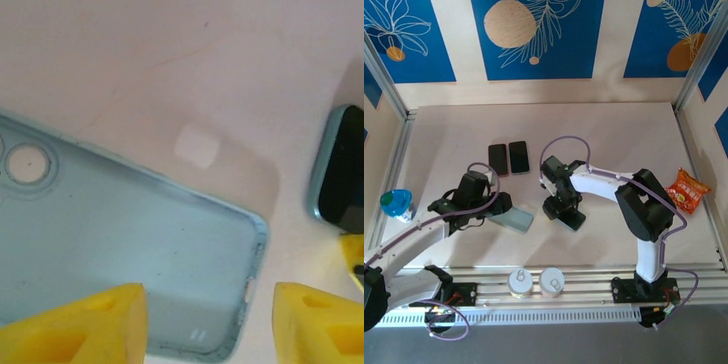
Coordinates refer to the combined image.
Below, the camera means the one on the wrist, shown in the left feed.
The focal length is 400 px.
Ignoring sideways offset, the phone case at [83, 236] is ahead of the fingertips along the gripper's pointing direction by 6.1 cm.
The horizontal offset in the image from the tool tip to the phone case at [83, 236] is 5.1 cm to the left.
